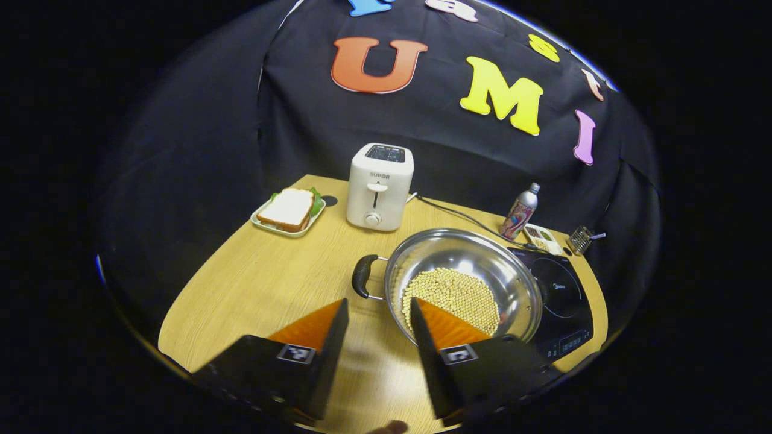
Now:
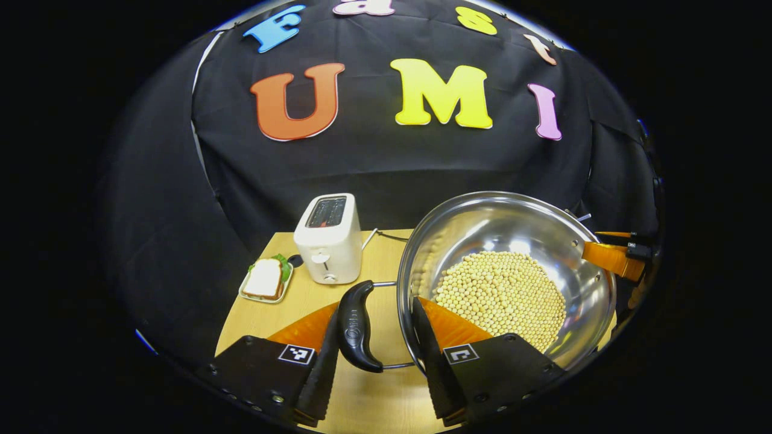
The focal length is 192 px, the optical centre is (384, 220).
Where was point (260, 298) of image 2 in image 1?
[277, 226]
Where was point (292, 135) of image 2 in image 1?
[361, 87]
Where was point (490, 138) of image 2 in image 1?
[533, 144]
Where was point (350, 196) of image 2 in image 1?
[407, 150]
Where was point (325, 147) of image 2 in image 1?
[388, 107]
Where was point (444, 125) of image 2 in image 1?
[499, 120]
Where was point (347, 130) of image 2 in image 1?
[415, 98]
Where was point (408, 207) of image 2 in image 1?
[448, 183]
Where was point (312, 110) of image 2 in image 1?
[388, 73]
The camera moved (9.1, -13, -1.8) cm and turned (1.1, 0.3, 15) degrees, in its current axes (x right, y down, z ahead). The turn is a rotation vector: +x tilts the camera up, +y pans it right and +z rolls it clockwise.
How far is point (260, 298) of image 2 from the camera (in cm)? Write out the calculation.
In image 1: (277, 226)
Lens distortion: too large to triangulate
Depth ≈ 34.6 cm
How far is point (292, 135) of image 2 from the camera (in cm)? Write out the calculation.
In image 1: (361, 87)
Lens distortion: too large to triangulate
Depth ≈ 49.0 cm
